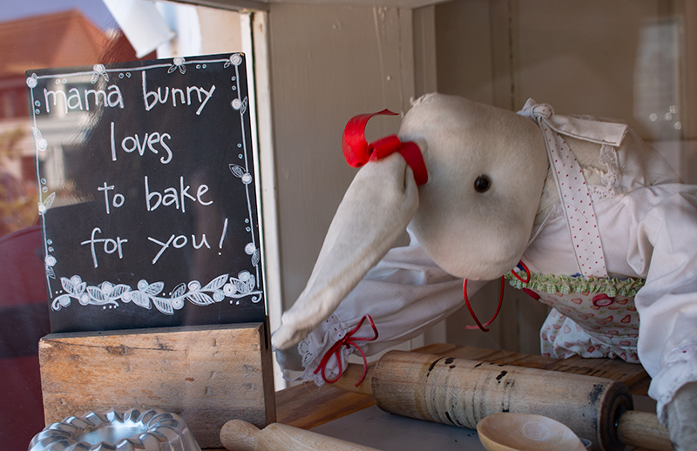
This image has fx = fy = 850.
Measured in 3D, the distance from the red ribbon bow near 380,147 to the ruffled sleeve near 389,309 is 23.7 cm.
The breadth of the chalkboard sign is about 20.6 cm.
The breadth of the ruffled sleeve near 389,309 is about 8.0 cm.
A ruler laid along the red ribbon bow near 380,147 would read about 8.2 cm.
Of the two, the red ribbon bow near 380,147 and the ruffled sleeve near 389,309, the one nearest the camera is the red ribbon bow.
